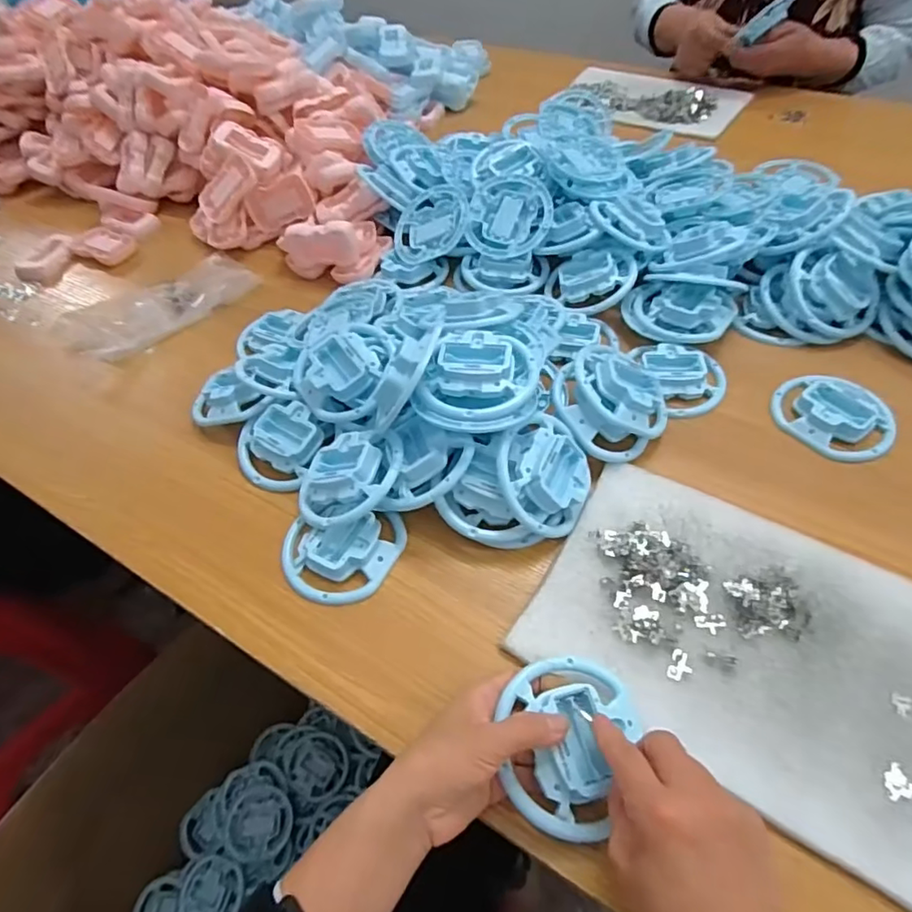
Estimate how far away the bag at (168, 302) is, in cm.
70.6
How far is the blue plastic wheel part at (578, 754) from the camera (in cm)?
36.4
